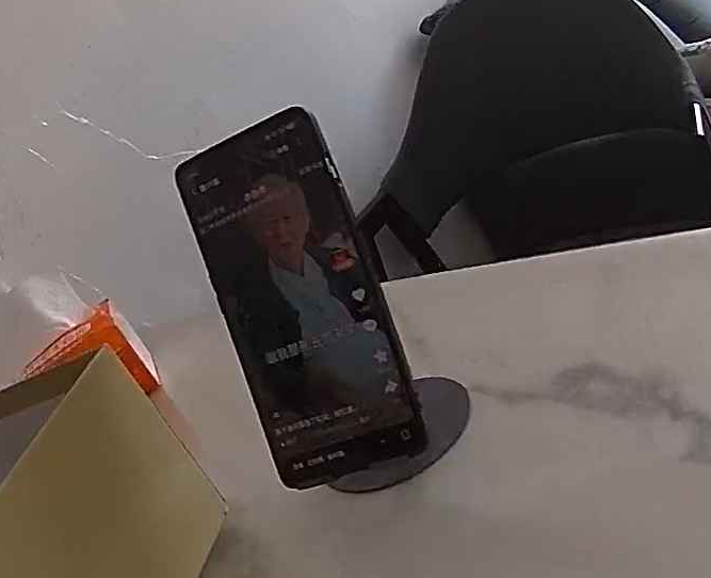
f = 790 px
Say the depth of the surface at 411,242. [millimetres] Tell me briefly.
Around 1192 millimetres.
Say the depth of the surface at 304,195. [millimetres] Tell me briefly.
Around 363 millimetres.
Say the depth of the surface at 450,322. [millimetres] Tell me briefly.
Around 494 millimetres.
Say the depth of the surface at 585,269. [millimetres] Tell me briefly.
Around 468 millimetres.
Say the depth of the surface at 449,94. [millimetres] Tell me briefly.
Around 1177 millimetres.
Say the depth of the surface at 668,333. [millimetres] Tell me briefly.
Around 373 millimetres.
How far away from the viewer does the surface at 303,241 sit? [millimetres] Tell me briefly.
It's 364 millimetres away.
